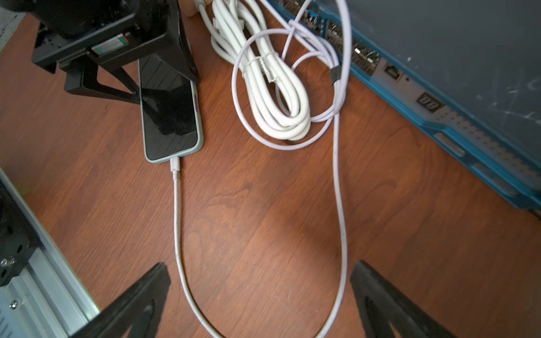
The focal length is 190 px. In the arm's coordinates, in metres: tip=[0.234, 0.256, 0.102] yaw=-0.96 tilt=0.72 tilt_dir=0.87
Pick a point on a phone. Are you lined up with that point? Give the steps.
Phone: pixel (170, 116)
Where the gripper would land if lowered vertically: (286, 247)
Offset right in the picture: about -0.135 m
Offset up in the picture: about 0.135 m
Picture right, in the arm's axes = (cos(yaw), sin(yaw)) = (cos(-0.96), sin(-0.96)) = (0.574, -0.819)
Picture up, in the arm's axes = (-sin(yaw), cos(yaw)) = (0.819, 0.574)
Move = offset right * picture right + offset up * picture up = -0.135 * (0.574, -0.819) + 0.135 * (0.819, 0.574) = (0.033, 0.188) m
Goal = tip + move = (0.234, 0.256) + (0.033, 0.188) = (0.267, 0.444) m
Length of the move = sqrt(0.033^2 + 0.188^2) = 0.191 m
Lined up (within 0.02 m)? 0.191 >= 0.02, so no
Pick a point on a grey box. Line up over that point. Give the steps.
Grey box: pixel (439, 44)
Where the gripper would land if lowered vertically: (286, 247)
Offset right in the picture: about 0.121 m
Offset up in the picture: about 0.142 m
Picture right, in the arm's axes = (cos(yaw), sin(yaw)) = (cos(-0.96), sin(-0.96)) = (0.574, -0.819)
Picture up, in the arm's axes = (-sin(yaw), cos(yaw)) = (0.819, 0.574)
Move = offset right * picture right + offset up * picture up = 0.121 * (0.574, -0.819) + 0.142 * (0.819, 0.574) = (0.186, -0.018) m
Goal = tip + move = (0.234, 0.256) + (0.186, -0.018) = (0.420, 0.238) m
Length of the move = sqrt(0.186^2 + (-0.018)^2) = 0.187 m
Lined up before the move (within 0.02 m)? 0.187 >= 0.02, so no
